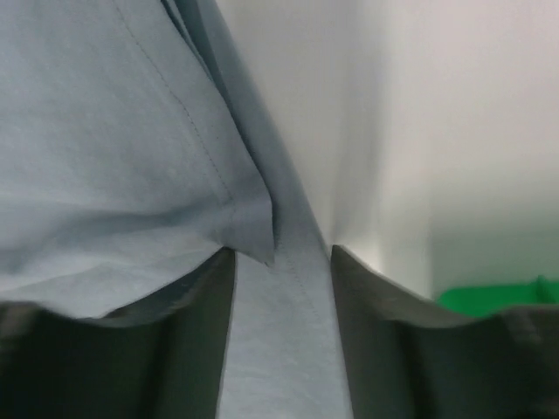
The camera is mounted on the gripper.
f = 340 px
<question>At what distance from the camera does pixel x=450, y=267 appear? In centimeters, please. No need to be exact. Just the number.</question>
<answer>16</answer>
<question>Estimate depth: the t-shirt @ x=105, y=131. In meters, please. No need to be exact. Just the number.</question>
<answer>0.14</answer>
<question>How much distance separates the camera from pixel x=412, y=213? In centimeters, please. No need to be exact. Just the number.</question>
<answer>15</answer>
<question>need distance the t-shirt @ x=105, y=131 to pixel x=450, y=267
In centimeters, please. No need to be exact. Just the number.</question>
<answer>16</answer>
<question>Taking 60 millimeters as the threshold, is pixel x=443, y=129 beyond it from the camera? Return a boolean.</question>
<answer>True</answer>
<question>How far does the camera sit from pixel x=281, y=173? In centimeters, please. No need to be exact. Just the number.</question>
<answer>14</answer>
